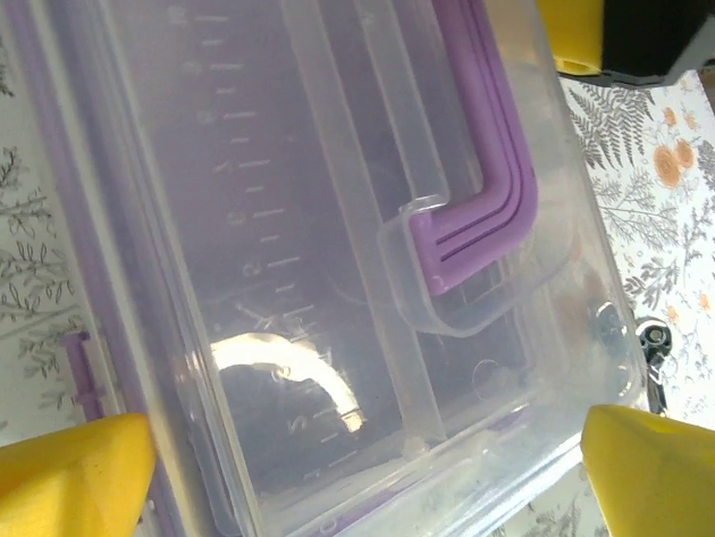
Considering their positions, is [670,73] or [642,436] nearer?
[642,436]

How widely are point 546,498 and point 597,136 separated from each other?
0.28 m

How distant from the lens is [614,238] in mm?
354

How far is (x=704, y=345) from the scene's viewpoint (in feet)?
1.29

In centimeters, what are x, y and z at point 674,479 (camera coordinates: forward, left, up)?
(6.7, -4.9, -3.2)

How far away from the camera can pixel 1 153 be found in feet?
0.57

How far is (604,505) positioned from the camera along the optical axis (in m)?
0.09

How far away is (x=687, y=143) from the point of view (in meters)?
0.44

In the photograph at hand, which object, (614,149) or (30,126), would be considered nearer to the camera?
(30,126)

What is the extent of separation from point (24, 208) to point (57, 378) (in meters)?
0.07

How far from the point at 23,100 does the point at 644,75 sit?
0.781 ft

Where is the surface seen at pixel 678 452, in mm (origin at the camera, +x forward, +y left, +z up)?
(68, -50, -29)

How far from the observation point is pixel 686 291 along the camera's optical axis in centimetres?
39.3

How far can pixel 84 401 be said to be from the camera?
0.562ft

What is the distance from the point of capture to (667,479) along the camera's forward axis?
0.07 metres

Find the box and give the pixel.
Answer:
(277,224)

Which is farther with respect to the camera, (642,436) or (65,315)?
(65,315)

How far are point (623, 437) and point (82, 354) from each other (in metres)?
0.18
